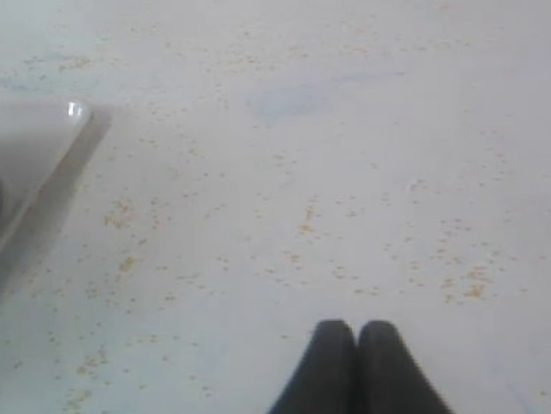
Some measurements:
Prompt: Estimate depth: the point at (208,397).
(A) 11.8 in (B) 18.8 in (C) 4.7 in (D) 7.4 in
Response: (A)

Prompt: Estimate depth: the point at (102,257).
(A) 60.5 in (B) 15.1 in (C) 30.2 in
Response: (B)

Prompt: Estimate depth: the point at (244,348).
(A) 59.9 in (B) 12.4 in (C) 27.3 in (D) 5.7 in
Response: (B)

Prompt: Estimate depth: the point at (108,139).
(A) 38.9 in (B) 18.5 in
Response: (B)

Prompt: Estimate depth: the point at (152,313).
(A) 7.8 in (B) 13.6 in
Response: (B)

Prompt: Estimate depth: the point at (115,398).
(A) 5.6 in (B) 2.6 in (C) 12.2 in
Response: (C)

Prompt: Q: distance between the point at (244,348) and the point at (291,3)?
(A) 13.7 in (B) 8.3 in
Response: (A)

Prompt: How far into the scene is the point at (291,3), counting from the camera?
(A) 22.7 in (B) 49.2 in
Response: (A)

